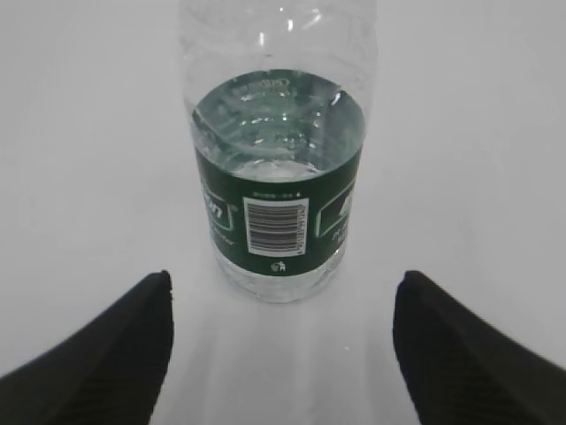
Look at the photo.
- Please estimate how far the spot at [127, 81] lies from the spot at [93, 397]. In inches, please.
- about 11.0 inches
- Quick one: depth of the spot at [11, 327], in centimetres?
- about 18.4 centimetres
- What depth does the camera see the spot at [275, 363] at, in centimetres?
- about 17.3 centimetres
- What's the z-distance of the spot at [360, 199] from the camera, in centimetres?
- about 23.3 centimetres
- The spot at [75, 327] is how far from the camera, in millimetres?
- about 185 millimetres
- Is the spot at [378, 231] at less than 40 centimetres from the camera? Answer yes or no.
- yes
